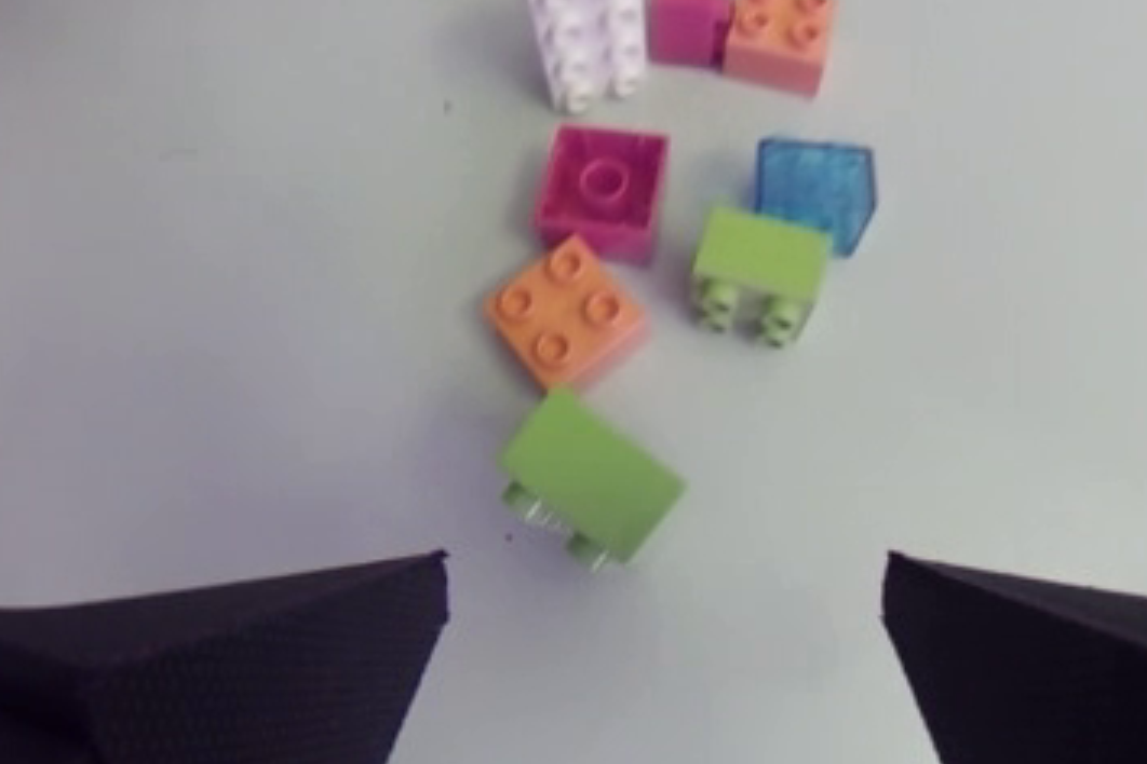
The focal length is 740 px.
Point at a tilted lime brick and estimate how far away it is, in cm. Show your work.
Location: (591, 474)
Edges: (519, 431), (651, 535)
Size in pixels = √((651 − 519)² + (535 − 431)²) = 168 px
Physical size ≈ 3.1 cm
Distance = focal length × physical size / size in pixels = 740 × 3.1 / 168 = 13.7 cm
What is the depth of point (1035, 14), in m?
0.237
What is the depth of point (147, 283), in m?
0.212
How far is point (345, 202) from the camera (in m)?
0.217
